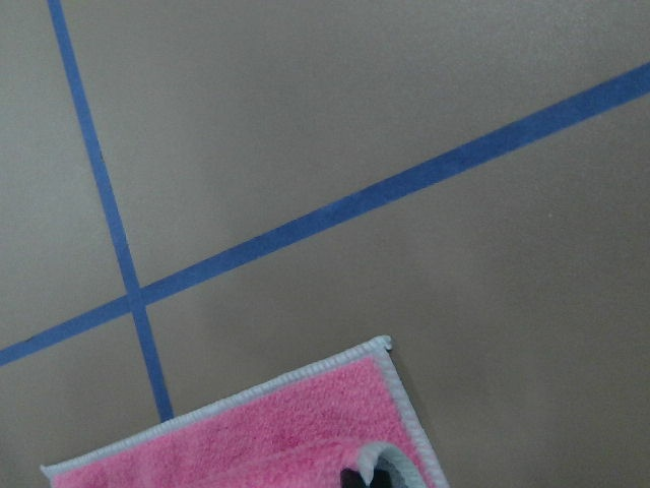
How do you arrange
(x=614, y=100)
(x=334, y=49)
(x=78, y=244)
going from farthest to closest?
(x=78, y=244)
(x=334, y=49)
(x=614, y=100)

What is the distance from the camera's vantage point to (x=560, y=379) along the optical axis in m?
0.17

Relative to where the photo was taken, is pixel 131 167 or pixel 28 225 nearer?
pixel 131 167

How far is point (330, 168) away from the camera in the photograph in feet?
0.70

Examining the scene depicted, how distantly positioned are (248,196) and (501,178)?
0.381ft

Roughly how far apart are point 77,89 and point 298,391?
21.8 cm

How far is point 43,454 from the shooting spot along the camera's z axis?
28.6 cm

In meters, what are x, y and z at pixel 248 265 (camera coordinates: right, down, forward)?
(-0.038, 0.012, 0.229)

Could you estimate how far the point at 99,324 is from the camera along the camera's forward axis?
0.881ft

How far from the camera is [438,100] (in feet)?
0.64

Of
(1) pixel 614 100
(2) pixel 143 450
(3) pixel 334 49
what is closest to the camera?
(1) pixel 614 100

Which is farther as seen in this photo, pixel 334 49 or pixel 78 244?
pixel 78 244

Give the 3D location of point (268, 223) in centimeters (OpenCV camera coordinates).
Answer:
(-2.7, -0.9, 22.5)

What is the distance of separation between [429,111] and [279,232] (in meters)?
0.09

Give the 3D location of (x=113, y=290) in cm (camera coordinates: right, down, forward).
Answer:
(-12.0, 2.7, 26.5)

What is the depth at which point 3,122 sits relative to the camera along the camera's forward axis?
30.5cm

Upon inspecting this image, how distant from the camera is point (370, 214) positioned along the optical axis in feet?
0.67

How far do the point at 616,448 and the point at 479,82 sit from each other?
0.15m

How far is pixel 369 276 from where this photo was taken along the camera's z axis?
205 millimetres

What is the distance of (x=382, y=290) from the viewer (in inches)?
7.97

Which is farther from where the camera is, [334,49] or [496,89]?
[334,49]

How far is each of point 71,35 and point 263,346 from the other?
221 millimetres

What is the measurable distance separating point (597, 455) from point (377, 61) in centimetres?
17.8
